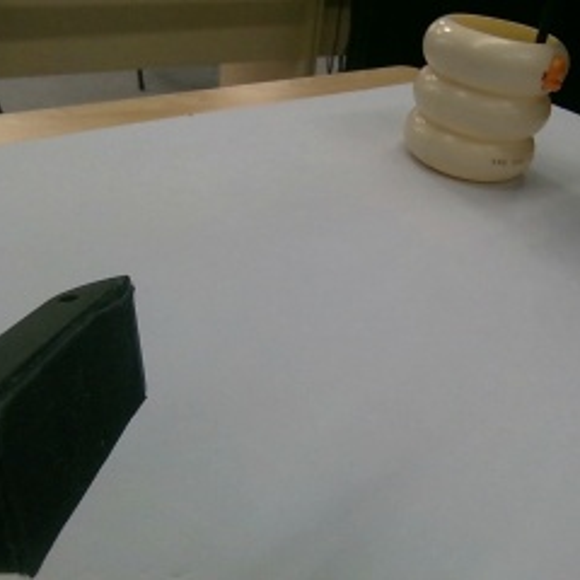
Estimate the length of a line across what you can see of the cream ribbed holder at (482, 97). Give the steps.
Actual span ≈ 10.0 cm
Opposite edges: (413, 84), (550, 114)
Apparent span = √((550 − 413)² + (114 − 84)²) = 140 px
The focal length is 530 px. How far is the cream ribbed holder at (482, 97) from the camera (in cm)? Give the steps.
Depth = focal length × actual span / apparent span = 530 × 10.0 / 140 = 37.9 cm
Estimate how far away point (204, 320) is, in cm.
23.5
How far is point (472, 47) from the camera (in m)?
0.341
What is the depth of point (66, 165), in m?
0.323
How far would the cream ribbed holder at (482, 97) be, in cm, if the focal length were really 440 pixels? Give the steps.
Depth = focal length × actual span / apparent span = 440 × 10.0 / 140 = 31.4 cm
